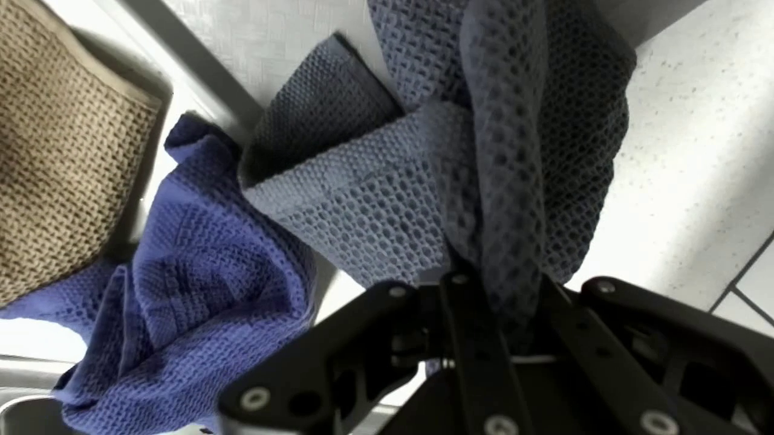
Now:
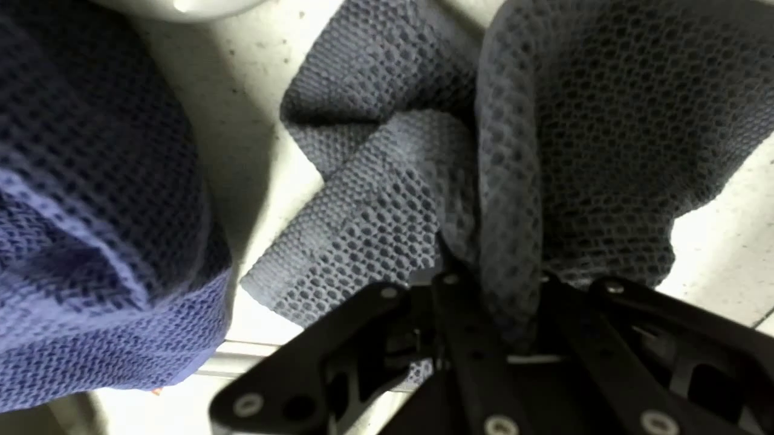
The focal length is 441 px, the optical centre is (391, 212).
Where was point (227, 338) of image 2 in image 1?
hidden
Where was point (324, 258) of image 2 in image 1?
hidden
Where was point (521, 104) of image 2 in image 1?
moved
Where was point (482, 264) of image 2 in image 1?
on the gripper
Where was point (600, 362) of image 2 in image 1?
on the gripper
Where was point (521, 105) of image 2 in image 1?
moved
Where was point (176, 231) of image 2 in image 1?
hidden
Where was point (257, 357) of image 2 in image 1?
hidden
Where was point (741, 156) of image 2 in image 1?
hidden
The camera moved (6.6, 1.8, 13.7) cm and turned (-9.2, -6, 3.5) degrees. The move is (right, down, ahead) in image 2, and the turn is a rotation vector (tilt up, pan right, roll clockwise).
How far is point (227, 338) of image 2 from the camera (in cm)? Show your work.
Same point in image 1: hidden, so can't triangulate
Estimated depth: about 26.7 cm
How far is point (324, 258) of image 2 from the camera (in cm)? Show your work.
Same point in image 1: hidden, so can't triangulate
Estimated depth: about 17.2 cm
